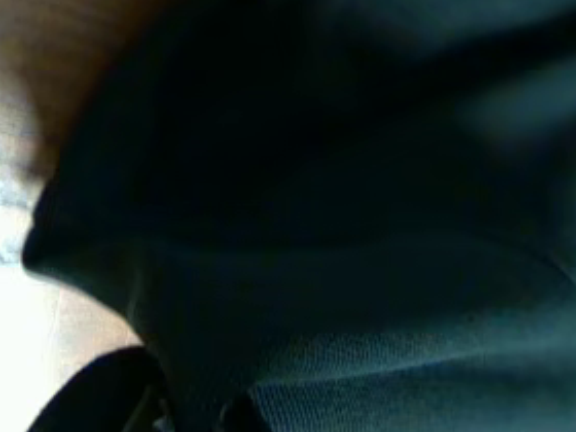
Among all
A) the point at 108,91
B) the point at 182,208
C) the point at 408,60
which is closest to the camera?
the point at 108,91

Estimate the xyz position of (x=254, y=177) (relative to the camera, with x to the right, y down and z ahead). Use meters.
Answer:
(-0.011, -0.012, 0.199)

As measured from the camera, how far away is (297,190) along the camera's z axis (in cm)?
20.4

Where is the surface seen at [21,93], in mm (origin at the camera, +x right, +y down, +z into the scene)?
(-66, -30, 158)

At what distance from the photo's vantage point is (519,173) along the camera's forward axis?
0.246 metres

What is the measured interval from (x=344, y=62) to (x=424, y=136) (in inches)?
1.54

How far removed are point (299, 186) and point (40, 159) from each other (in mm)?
77

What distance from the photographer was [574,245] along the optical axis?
266mm

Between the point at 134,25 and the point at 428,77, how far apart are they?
0.325ft

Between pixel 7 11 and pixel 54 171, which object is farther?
pixel 54 171

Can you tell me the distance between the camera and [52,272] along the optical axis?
0.569 feet

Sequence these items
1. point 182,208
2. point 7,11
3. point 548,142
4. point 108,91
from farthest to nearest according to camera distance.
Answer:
point 548,142 > point 182,208 > point 108,91 > point 7,11

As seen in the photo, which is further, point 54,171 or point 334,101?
point 334,101

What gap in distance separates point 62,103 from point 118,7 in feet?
0.093

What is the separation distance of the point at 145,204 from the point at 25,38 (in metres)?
0.056

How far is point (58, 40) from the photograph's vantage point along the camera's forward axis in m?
0.157

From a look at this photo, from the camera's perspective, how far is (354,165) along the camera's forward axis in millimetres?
212

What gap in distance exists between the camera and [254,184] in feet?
0.654

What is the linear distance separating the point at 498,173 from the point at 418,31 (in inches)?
2.41

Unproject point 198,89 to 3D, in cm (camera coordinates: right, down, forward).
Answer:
(-2.5, -3.5, 18.4)

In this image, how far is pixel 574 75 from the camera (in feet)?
0.780

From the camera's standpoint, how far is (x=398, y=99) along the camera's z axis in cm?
21.7

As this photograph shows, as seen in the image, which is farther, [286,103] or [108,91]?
[286,103]
